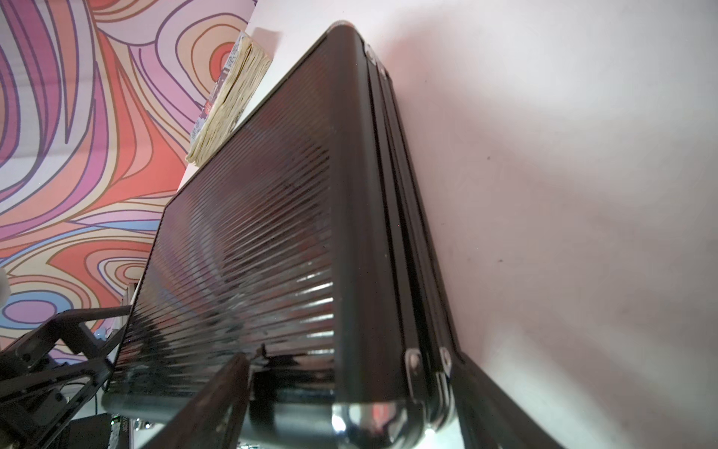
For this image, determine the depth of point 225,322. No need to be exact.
Around 5 inches.
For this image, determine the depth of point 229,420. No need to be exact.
Around 3 inches.
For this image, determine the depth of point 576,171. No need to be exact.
Around 5 inches.
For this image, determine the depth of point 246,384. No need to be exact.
Around 3 inches.
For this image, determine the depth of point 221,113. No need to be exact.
Around 16 inches.
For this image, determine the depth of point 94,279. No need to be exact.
Around 23 inches.
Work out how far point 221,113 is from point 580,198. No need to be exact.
Around 17 inches.
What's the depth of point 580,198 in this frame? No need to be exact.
Around 4 inches.
